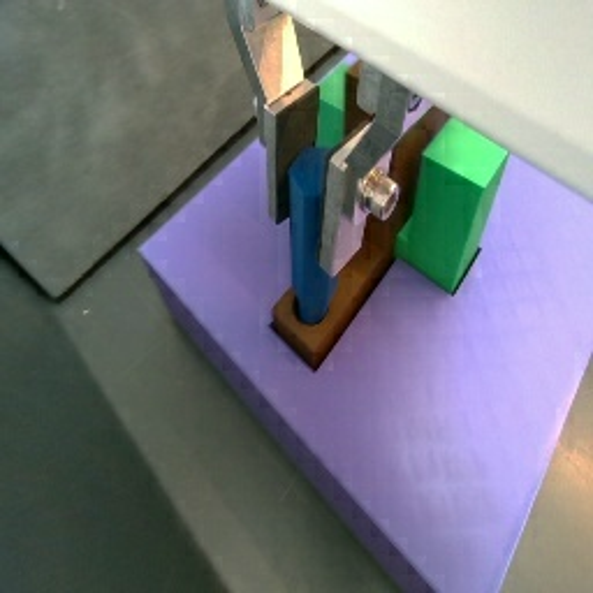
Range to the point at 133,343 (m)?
About 0.267 m from the camera.

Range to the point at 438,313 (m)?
About 0.191 m from the camera.

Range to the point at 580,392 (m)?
About 0.218 m from the camera.

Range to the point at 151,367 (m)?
About 0.256 m from the camera.

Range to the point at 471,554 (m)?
About 0.140 m from the camera.

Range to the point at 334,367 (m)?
About 0.183 m from the camera.

